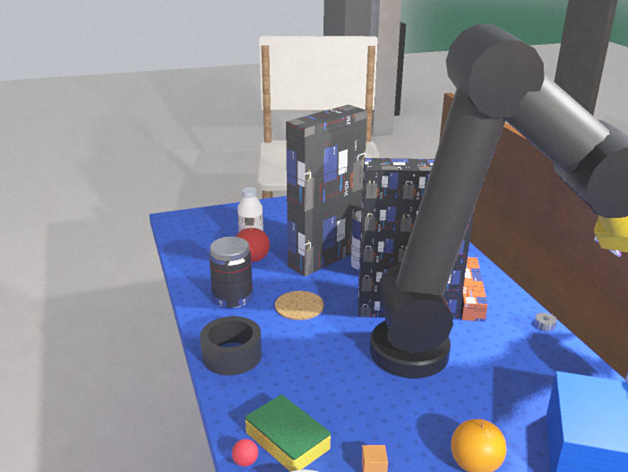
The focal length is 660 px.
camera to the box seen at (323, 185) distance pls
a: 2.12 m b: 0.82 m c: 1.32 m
c

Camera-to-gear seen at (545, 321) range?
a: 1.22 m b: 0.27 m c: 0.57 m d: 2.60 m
a

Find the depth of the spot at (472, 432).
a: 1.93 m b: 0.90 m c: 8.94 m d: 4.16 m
b

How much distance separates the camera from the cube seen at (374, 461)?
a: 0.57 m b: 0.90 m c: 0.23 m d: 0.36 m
b

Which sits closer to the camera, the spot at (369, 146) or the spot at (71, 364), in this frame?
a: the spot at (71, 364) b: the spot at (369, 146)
a

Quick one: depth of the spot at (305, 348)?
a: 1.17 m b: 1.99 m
a

